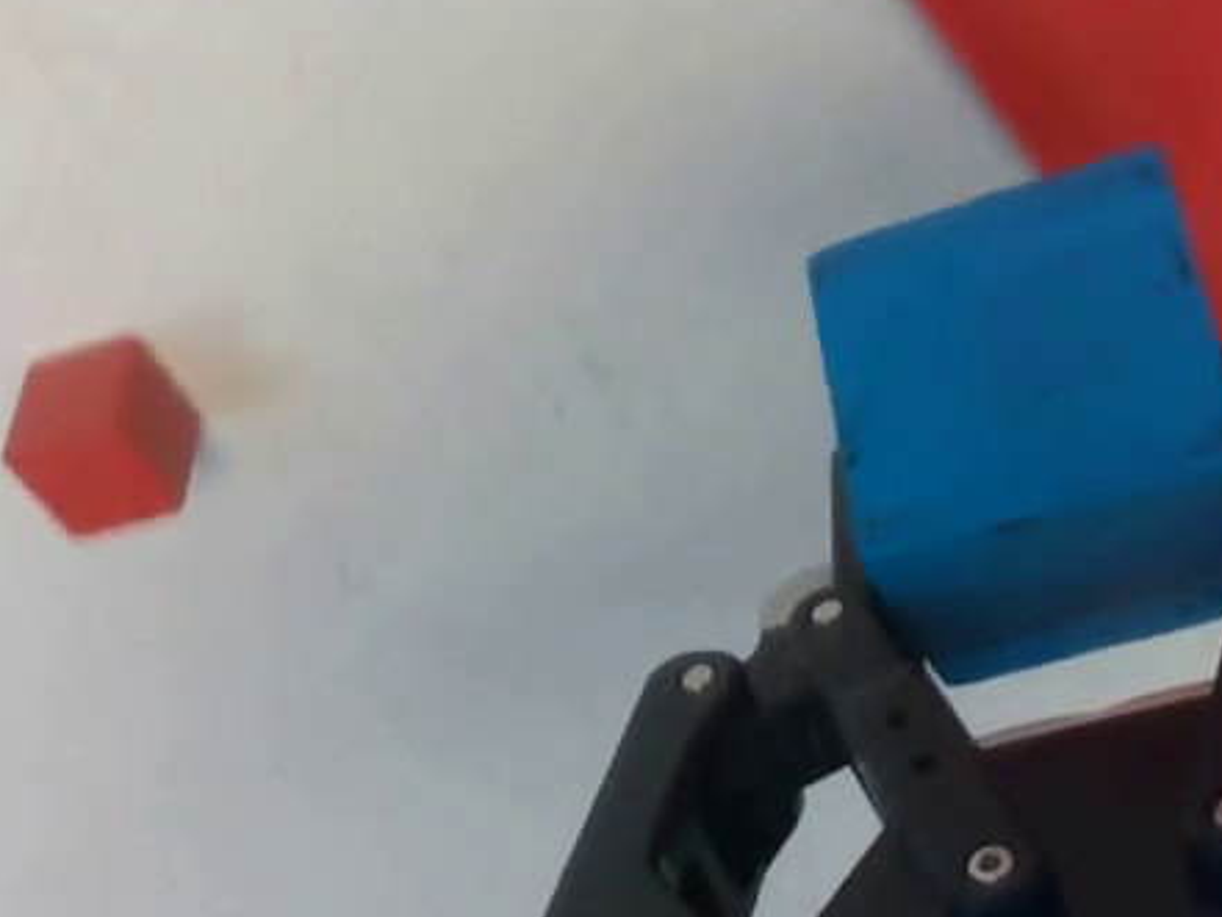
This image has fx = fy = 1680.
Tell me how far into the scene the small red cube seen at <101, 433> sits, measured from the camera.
Roughly 36.5 centimetres.

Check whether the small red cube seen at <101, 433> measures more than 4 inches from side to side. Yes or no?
No.

